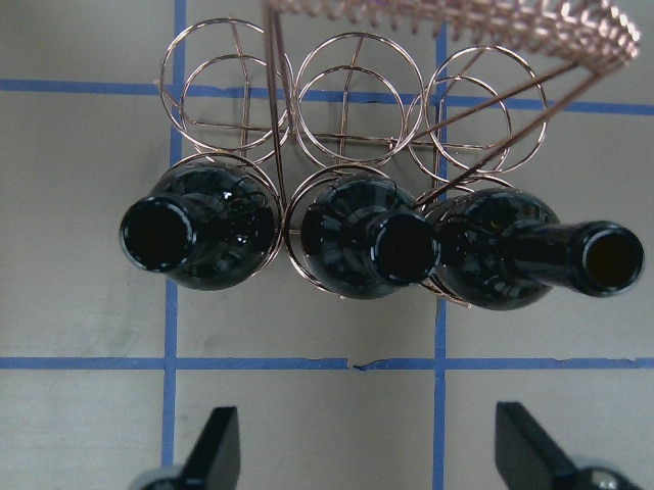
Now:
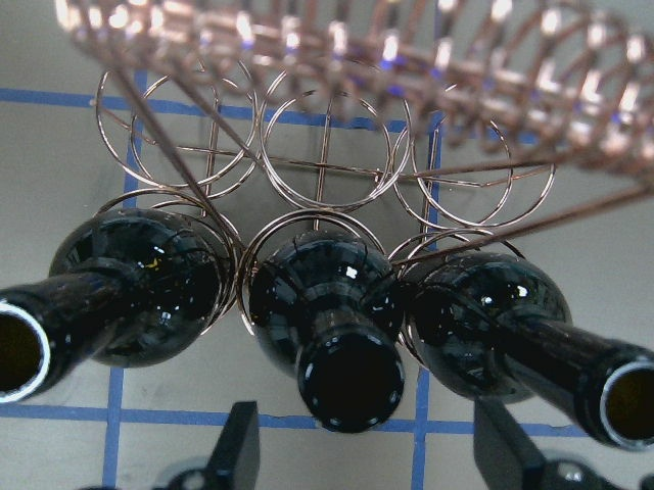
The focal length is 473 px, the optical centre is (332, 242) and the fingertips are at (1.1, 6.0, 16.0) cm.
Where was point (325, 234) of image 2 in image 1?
[358, 176]
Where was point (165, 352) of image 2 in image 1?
[231, 280]
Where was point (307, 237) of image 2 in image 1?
[345, 181]
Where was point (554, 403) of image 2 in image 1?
[553, 281]
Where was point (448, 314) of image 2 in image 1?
[463, 238]
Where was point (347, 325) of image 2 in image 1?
[393, 212]
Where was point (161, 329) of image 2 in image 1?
[232, 257]
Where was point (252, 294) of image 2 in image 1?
[303, 230]
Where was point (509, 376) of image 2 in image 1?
[518, 276]
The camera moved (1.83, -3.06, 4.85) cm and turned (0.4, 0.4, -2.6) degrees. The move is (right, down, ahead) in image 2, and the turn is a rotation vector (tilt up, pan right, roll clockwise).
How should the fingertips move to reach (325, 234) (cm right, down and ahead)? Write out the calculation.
Match in image 1: (358, 176)
Lens distortion: small
With the camera's turn undone = (358, 176) rotated by (-0.4, -0.4, 2.6) degrees = (358, 181)
Shift in y = 181 − 234 = -53 px
Pixels from centre = 181 − 242 = -61 px
Depth = (focal length × move down − pixels from centre × move ahead) / shift = (473 × (-3.06) − (-61) × 4.85) / (-53) = (-1447.38 − (-295.85)) / (-53) = -1151.53 / (-53) = 21.7 cm
Right of the camera = (x − centre x) × depth / focal length = (325 − 332) × 21.7 / 473 = -0.3 cm
Down from the camera = (y − centre y) × depth / focal length = (234 − 242) × 21.7 / 473 = -0.4 cm
From the fingertips = (right, down, depth) − fingertips = (-0.3, -0.4, 21.7) − (1.1, 6.0, 16.0) = (-1.4, -6.4, 5.7) cm
If I closed now, would that point be between the fingertips? no
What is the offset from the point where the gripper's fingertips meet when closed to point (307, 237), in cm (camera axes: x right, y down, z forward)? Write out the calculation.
Match in image 1: (345, 181)
Lens distortion: small
With the camera's turn undone = (345, 181) rotated by (-0.4, -0.4, 2.6) degrees = (344, 185)
Shift in y = 185 − 237 = -52 px
Pixels from centre = 185 − 242 = -57 px
Depth = (focal length × move down − pixels from centre × move ahead) / shift = (473 × (-3.06) − (-57) × 4.85) / (-52) = (-1447.38 − (-276.45)) / (-52) = -1170.93 / (-52) = 22.5 cm
Right of the camera = (x − centre x) × depth / focal length = (307 − 332) × 22.5 / 473 = -1.2 cm
Down from the camera = (y − centre y) × depth / focal length = (237 − 242) × 22.5 / 473 = -0.2 cm
From the fingertips = (right, down, depth) − fingertips = (-1.2, -0.2, 22.5) − (1.1, 6.0, 16.0) = (-2.3, -6.2, 6.5) cm
If I closed now, would that point be between the fingertips? no
